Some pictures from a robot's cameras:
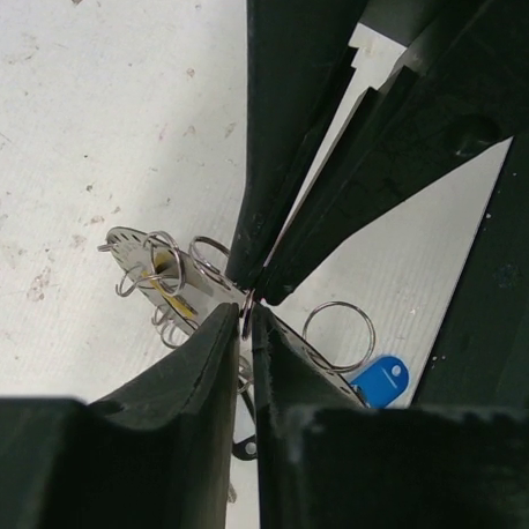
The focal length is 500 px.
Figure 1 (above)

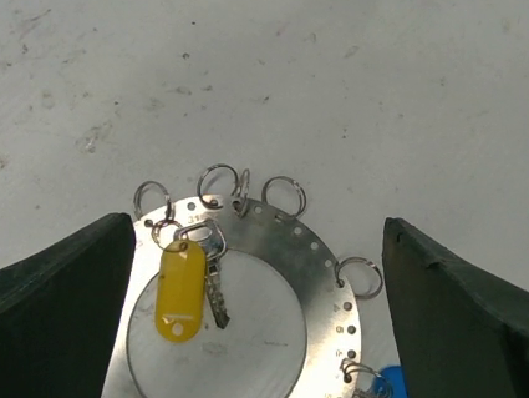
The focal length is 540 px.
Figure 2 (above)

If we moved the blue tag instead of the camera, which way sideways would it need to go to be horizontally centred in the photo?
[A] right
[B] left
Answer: [B]
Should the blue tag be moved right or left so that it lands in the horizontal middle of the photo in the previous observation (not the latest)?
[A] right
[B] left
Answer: [B]
